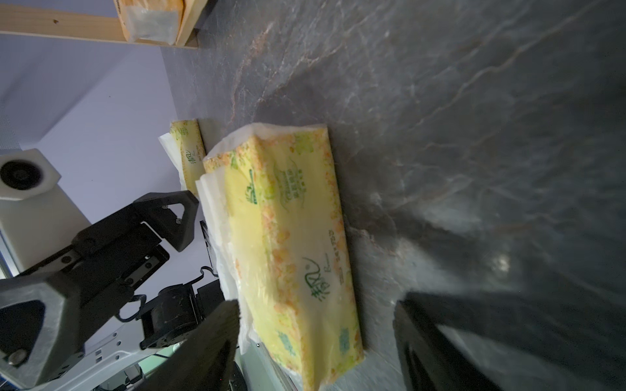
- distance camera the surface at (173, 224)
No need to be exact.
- 23 cm
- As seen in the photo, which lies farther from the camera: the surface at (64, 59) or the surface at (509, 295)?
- The surface at (64, 59)
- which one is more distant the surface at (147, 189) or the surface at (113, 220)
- The surface at (147, 189)
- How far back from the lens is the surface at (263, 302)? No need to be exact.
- 11 cm
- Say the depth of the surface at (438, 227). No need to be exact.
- 8 cm
